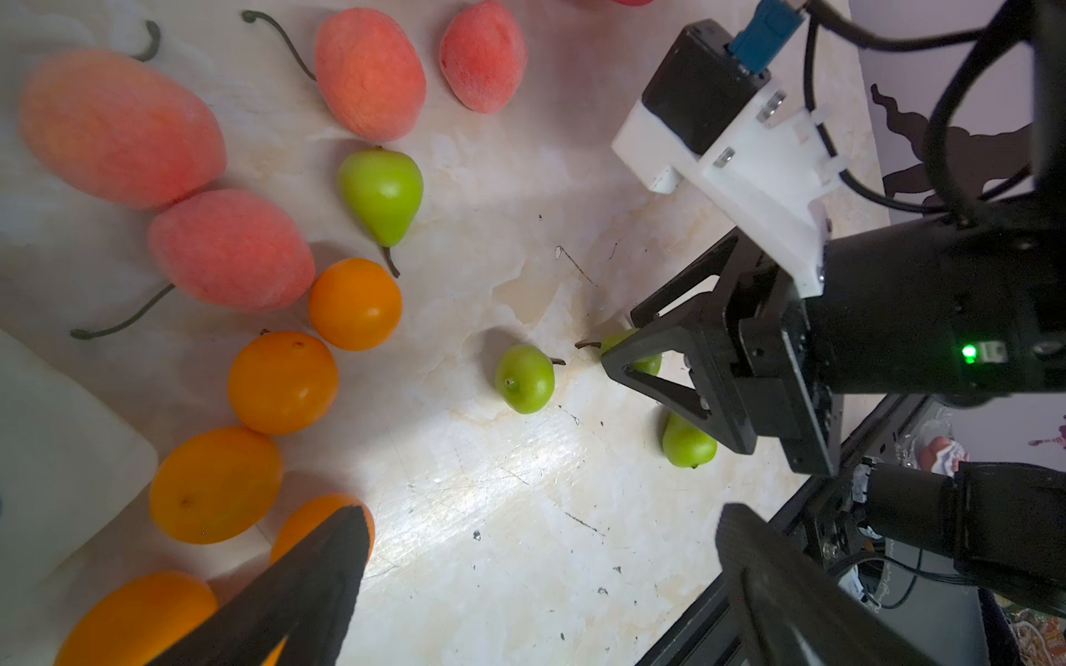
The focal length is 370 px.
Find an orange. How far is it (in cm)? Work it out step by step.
Position in the image: (216, 484)
Endpoints: (187, 442), (245, 529)
Apparent size = sqrt((245 - 187)^2 + (529 - 442)^2) = 105 px
Actual size ≈ 3.1 cm
Depth = focal length * actual size / apparent size = 370 * 3.1 / 105 = 10.9 cm
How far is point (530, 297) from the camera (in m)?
0.205
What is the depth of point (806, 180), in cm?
13.0
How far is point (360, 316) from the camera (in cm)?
13.5
